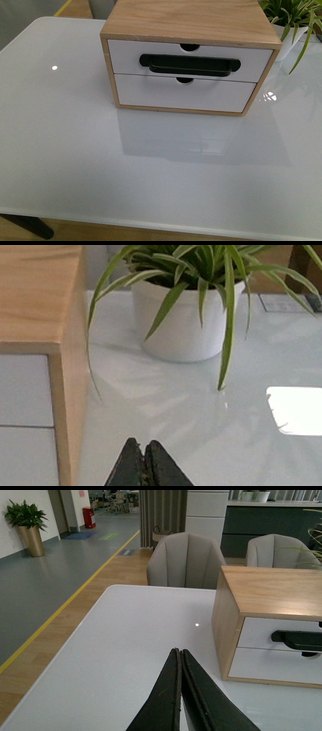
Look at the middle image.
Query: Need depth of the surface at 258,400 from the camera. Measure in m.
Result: I'd say 0.678 m.
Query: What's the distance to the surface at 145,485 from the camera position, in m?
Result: It's roughly 0.084 m from the lens.
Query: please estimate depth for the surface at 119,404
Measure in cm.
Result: Estimated at 64.9 cm.
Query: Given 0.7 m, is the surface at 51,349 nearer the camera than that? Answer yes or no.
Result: yes
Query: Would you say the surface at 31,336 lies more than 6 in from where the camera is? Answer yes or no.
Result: yes
